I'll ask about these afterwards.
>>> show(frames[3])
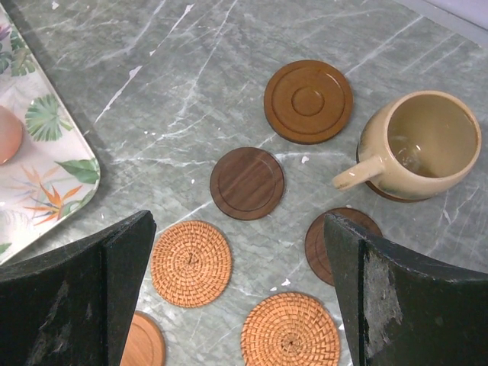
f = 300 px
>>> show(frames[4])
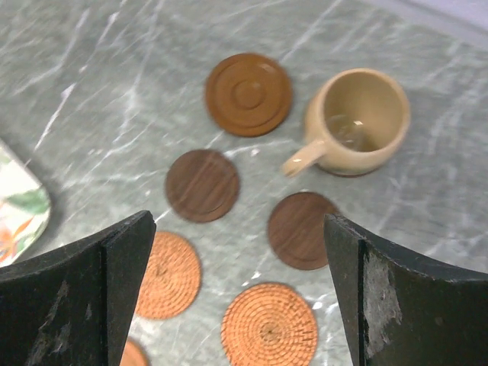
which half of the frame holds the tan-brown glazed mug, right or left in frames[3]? Right.
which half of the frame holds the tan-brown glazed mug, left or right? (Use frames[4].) Right.
